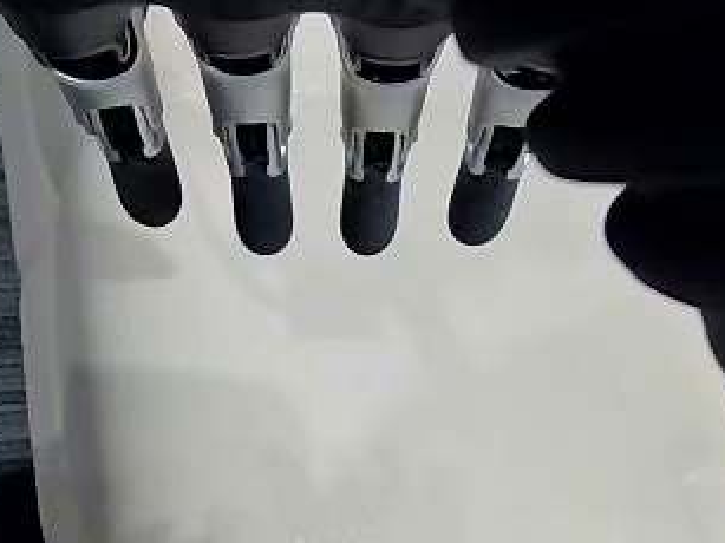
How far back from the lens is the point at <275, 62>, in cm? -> The range from the camera to the point at <275, 62> is 13.4 cm.
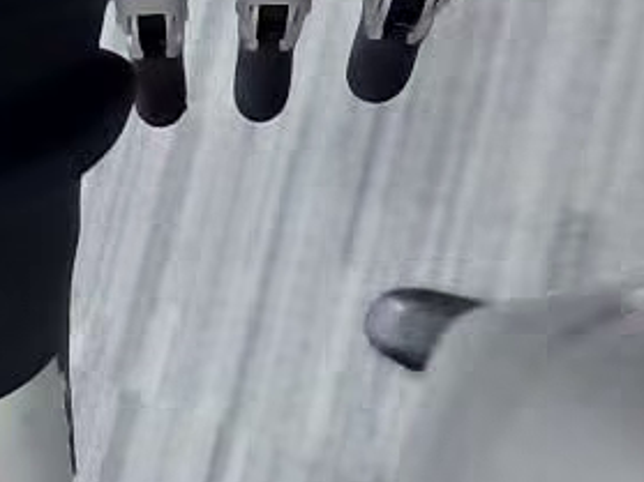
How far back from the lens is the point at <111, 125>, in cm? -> The range from the camera to the point at <111, 125> is 5.8 cm.
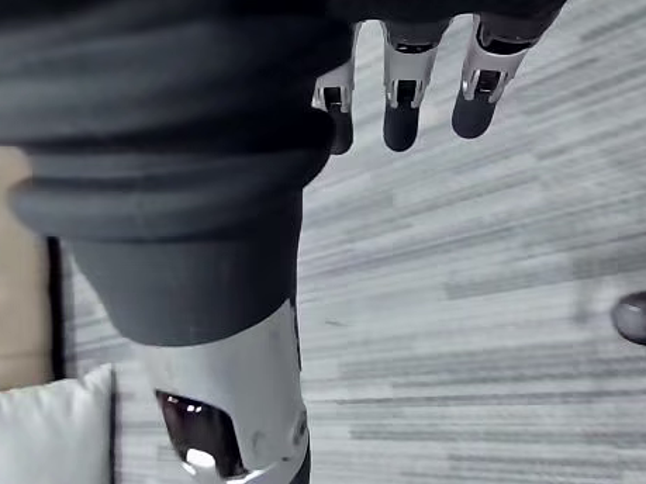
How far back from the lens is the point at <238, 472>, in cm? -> The range from the camera to the point at <238, 472> is 7.3 cm.
